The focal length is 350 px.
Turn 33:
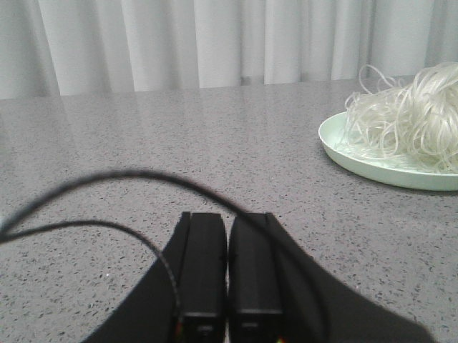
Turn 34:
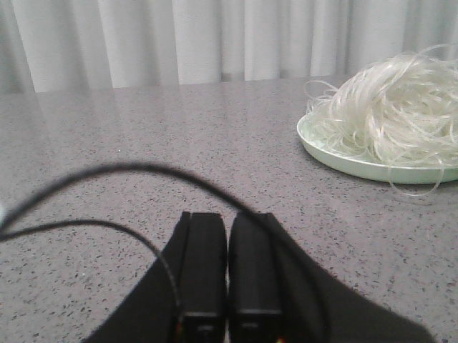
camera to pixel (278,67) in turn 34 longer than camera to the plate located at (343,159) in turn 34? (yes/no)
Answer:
Yes.
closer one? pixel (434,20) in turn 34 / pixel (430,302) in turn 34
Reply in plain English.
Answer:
That's pixel (430,302) in turn 34.
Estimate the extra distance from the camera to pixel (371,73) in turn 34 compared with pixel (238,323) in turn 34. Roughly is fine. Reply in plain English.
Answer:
10 inches behind.
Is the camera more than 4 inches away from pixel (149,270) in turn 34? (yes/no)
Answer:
No.
